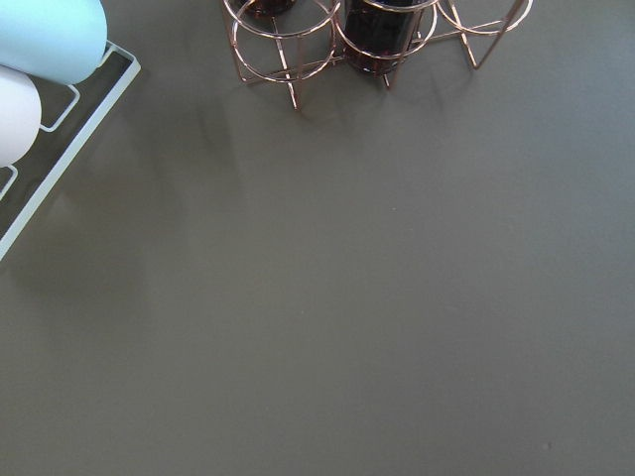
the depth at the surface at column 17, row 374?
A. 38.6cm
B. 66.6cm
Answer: A
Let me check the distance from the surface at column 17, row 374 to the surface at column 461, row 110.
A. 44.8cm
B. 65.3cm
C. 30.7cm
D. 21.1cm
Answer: A
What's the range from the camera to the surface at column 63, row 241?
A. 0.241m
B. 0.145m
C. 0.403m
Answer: C
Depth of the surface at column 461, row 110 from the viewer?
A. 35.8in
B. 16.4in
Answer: B
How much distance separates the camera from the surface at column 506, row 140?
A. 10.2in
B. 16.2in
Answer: B
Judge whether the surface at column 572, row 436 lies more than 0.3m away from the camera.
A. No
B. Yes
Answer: B
